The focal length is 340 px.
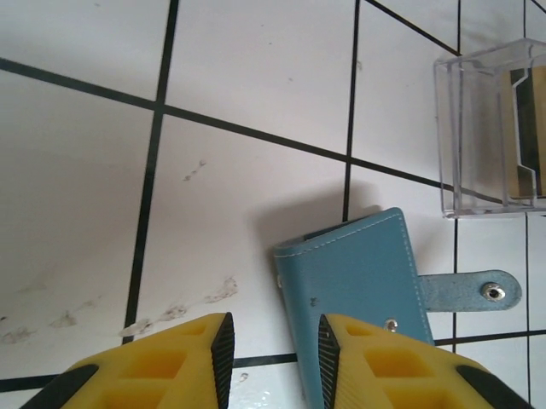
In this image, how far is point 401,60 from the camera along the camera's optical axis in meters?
0.210

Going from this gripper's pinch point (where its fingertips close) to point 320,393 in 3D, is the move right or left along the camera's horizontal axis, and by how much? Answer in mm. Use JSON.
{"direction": "right", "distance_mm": 19}

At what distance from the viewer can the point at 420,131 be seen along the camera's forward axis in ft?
0.704

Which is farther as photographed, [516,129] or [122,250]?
[516,129]

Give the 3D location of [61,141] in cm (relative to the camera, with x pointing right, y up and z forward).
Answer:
(-7.2, 2.2, 11.5)

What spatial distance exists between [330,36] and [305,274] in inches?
5.07

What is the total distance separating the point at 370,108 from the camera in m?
0.193

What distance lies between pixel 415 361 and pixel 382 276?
0.303 feet

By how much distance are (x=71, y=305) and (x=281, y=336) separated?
8.6cm

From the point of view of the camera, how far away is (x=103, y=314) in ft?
0.386

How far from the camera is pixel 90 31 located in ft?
0.399

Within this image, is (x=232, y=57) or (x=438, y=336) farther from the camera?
(x=438, y=336)

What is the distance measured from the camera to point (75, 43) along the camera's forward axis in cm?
11.9

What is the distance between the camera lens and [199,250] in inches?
5.39

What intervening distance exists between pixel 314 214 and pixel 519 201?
0.504 ft

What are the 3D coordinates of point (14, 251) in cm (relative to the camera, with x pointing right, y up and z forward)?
(-8.2, -1.4, 10.6)

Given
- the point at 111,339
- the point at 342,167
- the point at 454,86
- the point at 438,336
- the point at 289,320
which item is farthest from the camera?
the point at 454,86

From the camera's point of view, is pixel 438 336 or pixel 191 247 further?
pixel 438 336

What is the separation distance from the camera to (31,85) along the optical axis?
111mm

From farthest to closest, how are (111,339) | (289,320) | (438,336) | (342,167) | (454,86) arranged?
1. (454,86)
2. (438,336)
3. (342,167)
4. (289,320)
5. (111,339)

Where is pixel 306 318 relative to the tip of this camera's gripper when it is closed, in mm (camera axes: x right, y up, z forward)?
(13, -12, 45)

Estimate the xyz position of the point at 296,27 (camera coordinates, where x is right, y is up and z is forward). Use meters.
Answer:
(0.013, 0.091, 0.170)

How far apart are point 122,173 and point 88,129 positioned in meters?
0.019

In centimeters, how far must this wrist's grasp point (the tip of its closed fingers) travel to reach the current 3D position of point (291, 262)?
4.5

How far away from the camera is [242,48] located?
0.153m

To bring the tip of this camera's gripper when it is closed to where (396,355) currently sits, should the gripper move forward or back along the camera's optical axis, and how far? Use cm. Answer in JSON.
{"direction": "back", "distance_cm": 2.4}

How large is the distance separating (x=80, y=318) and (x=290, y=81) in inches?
5.30
